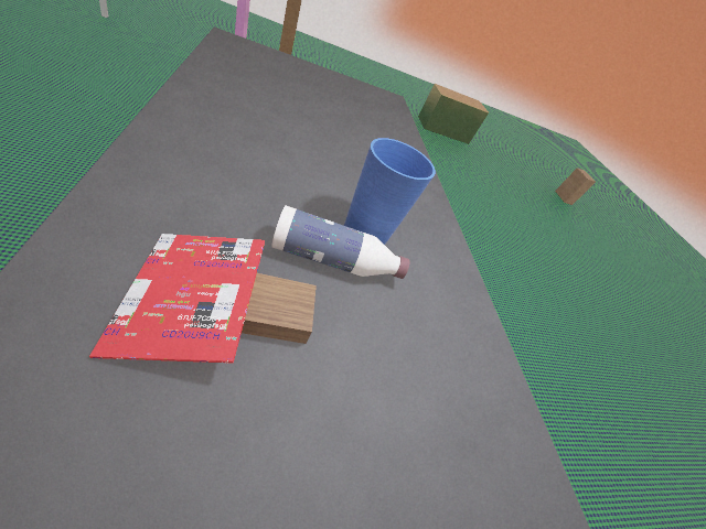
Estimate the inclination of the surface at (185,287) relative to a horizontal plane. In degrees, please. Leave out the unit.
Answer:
14
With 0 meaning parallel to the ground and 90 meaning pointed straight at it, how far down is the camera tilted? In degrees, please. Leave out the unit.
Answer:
43
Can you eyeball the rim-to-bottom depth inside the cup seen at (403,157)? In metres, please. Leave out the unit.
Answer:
0.138
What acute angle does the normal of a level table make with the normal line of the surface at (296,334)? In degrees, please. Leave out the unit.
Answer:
89
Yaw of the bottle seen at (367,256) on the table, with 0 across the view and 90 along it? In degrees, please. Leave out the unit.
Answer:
6
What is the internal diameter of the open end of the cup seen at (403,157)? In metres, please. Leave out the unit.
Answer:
0.087
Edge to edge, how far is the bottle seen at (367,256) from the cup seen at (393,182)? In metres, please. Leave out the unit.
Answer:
0.013
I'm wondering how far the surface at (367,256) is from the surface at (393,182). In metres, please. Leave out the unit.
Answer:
0.098
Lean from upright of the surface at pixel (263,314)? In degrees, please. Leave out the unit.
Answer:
90
